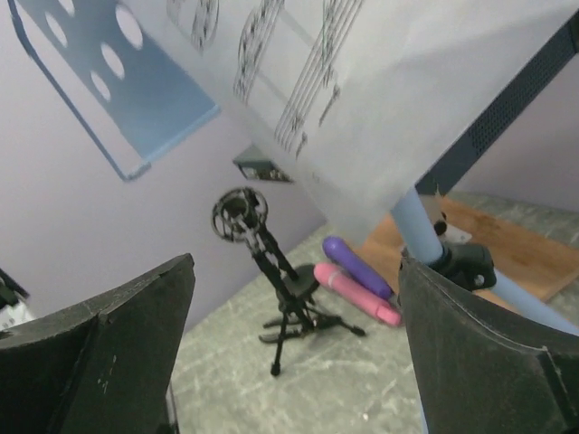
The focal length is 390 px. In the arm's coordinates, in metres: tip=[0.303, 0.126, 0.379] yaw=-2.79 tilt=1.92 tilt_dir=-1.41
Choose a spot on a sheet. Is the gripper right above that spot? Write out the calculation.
Sheet: at (356, 81)
Going straight down, the gripper lands at: (294, 264)
Gap right in the image ~ 0.048 m
Gap up in the image ~ -0.028 m (measured in the arm's xy plane; from this camera angle, the point appears above the landing spot)
Image right, in the arm's axes = (cos(yaw), sin(yaw)) = (cos(-2.79), sin(-2.79)) = (-0.939, -0.344)
Image up, in the arm's axes = (-sin(yaw), cos(yaw)) = (0.344, -0.939)
Move = gap right * image right + gap up * image up = 0.048 * (-0.939, -0.344) + (-0.028) * (0.344, -0.939) = (-0.055, 0.010) m
Target = tip + move = (0.303, 0.126) + (-0.055, 0.010) = (0.248, 0.136) m
Distance to move = sqrt((-0.055)**2 + 0.010**2) = 0.056 m
Lined up (within 0.02 m)? 0.056 >= 0.02, so no
